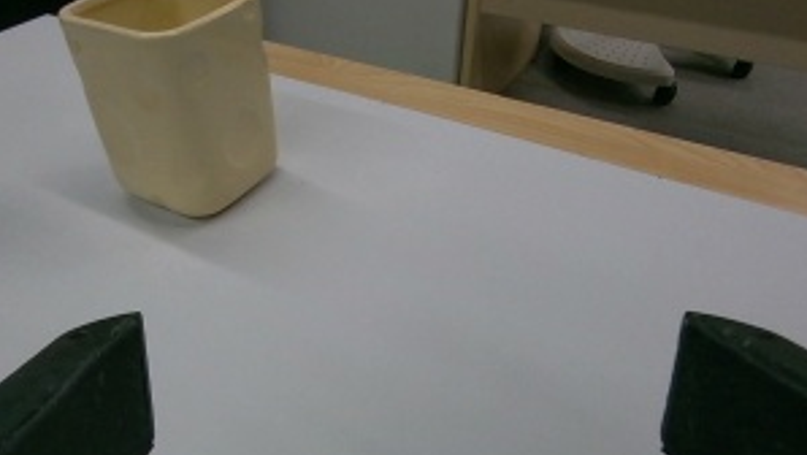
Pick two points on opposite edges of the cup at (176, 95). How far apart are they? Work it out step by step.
Real size ≈ 9.7 cm
Opposite edges: (96, 122), (265, 66)
Size in pixels = √((265 - 96)² + (122 - 66)²) = 178 px
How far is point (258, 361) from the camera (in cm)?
26.6
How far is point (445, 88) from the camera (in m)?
0.50
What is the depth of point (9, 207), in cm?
35.9
